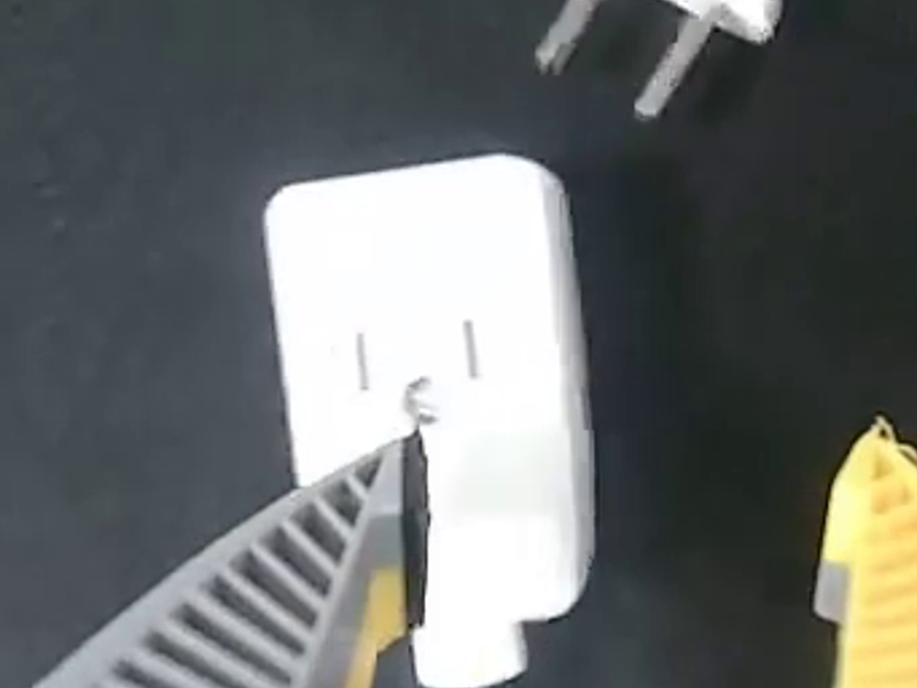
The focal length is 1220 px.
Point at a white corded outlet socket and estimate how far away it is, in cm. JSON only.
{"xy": [426, 280], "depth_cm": 13.5}
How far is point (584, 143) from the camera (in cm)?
15.0
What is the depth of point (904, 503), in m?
0.114
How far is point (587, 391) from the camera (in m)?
0.141
